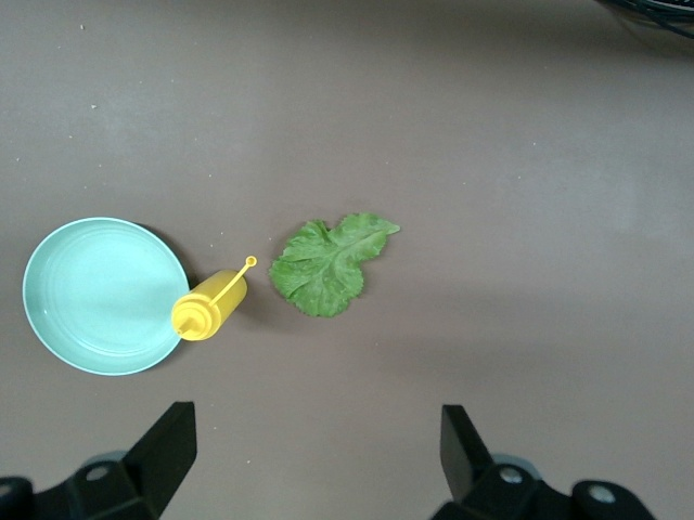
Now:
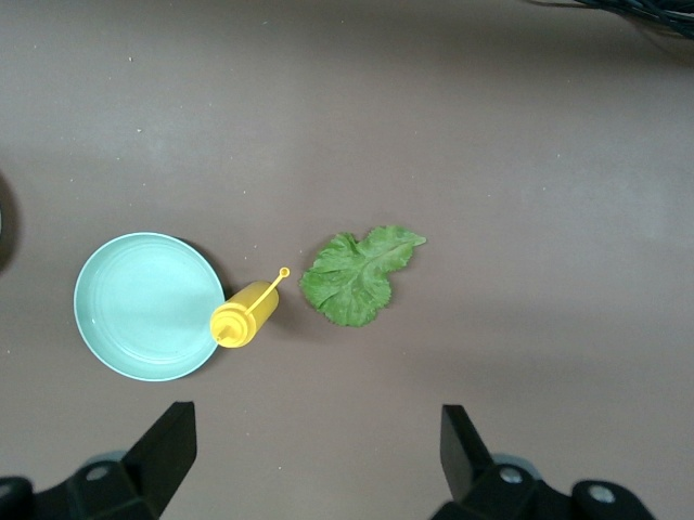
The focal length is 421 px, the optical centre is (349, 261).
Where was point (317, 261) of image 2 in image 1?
[286, 249]
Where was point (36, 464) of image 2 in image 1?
out of view
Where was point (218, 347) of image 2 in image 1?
[181, 339]
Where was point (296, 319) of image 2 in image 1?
[265, 309]
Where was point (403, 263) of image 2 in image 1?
[376, 252]
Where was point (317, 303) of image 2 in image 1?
[287, 293]
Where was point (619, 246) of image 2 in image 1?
[591, 236]
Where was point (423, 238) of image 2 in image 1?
[397, 227]
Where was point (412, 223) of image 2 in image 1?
[386, 211]
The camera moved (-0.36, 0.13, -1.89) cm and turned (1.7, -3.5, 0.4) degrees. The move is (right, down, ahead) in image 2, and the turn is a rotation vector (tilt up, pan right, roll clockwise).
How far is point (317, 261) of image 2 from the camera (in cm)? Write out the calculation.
In image 1: (286, 249)
Lens distortion: small
With the camera's turn undone = (286, 249) rotated by (-1.7, 3.5, -0.4) degrees = (312, 262)
Parallax in x = 312 - 317 = -5 px, too small to triangulate
Depth by eye ≈ 53.3 cm
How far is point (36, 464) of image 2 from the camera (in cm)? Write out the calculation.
In image 1: out of view, so can't triangulate
Depth by eye ≈ 59.6 cm
